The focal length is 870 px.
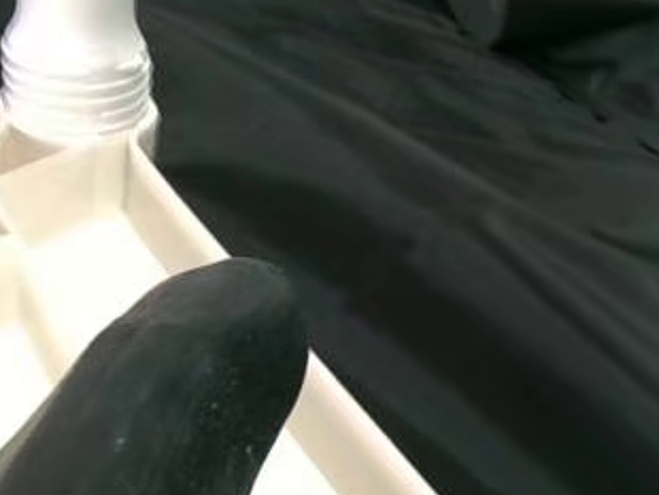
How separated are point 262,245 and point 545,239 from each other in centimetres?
12.9

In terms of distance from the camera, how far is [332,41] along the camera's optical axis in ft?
1.826

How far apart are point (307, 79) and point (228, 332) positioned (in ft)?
1.382

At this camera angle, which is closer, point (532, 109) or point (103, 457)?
point (103, 457)

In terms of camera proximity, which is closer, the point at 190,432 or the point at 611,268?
the point at 190,432

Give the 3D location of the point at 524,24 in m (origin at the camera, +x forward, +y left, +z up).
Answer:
(0.614, -0.141, 0.162)

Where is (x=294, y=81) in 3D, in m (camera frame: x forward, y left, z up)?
(0.482, 0.018, 0.091)

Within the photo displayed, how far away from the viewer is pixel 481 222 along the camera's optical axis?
1.267 ft

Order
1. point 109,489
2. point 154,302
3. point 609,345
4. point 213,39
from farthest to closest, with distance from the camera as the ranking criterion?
1. point 213,39
2. point 609,345
3. point 154,302
4. point 109,489

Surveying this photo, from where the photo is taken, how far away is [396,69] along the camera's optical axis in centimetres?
53.9

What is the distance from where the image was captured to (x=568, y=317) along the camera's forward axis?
0.334 m

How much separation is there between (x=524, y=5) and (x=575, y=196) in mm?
220

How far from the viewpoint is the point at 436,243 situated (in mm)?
363

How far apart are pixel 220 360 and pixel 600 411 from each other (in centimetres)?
24.0

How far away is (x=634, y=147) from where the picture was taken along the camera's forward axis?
1.743 ft

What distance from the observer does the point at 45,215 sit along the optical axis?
0.342 meters

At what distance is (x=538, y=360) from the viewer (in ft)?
1.009

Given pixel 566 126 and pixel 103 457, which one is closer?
pixel 103 457

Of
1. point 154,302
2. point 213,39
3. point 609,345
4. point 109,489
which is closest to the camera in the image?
point 109,489

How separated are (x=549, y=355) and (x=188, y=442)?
260mm

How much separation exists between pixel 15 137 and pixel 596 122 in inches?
14.62

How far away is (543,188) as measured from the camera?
0.438 meters

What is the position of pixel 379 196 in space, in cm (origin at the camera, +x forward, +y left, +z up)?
(38.9, -2.3, 2.3)
